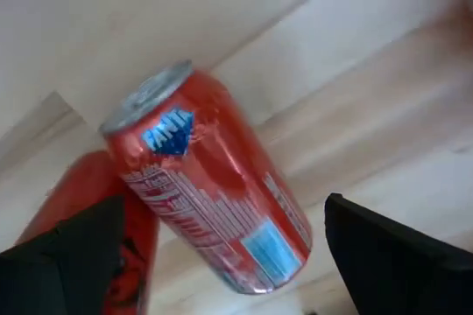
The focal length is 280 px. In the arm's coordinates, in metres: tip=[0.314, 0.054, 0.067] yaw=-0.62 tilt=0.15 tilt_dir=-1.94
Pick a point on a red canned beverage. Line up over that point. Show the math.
Red canned beverage: pixel (196, 167)
Where the gripper would land: (225, 206)
Offset right in the picture ~ -0.011 m
Offset up in the picture ~ 0.018 m
Picture right, in the arm's axes = (cos(yaw), sin(yaw)) = (cos(-0.62), sin(-0.62)) = (0.814, -0.581)
Picture up, in the arm's axes = (-sin(yaw), cos(yaw)) = (0.581, 0.814)
Move = offset right * picture right + offset up * picture up = -0.011 * (0.814, -0.581) + 0.018 * (0.581, 0.814) = (0.002, 0.021) m
Goal = tip + move = (0.314, 0.054) + (0.002, 0.021) = (0.316, 0.075) m
Distance to move = sqrt(0.002**2 + 0.021**2) = 0.021 m
Lined up before moving (within 0.02 m)? 0.021 >= 0.02, so no
